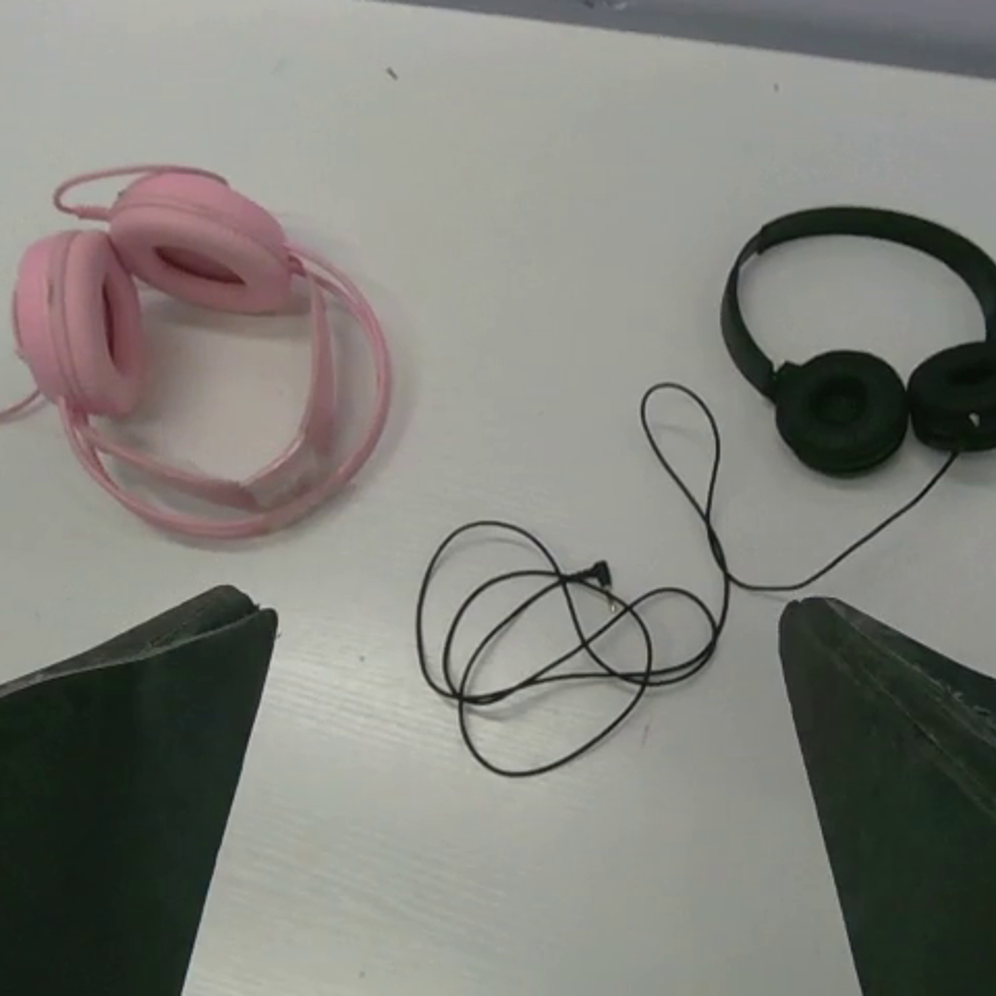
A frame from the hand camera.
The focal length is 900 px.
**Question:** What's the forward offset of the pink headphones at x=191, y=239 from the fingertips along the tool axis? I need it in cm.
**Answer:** 33.7

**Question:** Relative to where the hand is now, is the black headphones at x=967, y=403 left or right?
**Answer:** right

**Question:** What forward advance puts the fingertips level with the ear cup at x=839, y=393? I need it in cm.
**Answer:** 27.8

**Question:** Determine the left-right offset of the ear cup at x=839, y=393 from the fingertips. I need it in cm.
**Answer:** 16.9 to the right

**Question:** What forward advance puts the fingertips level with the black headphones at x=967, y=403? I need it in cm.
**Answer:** 25.1

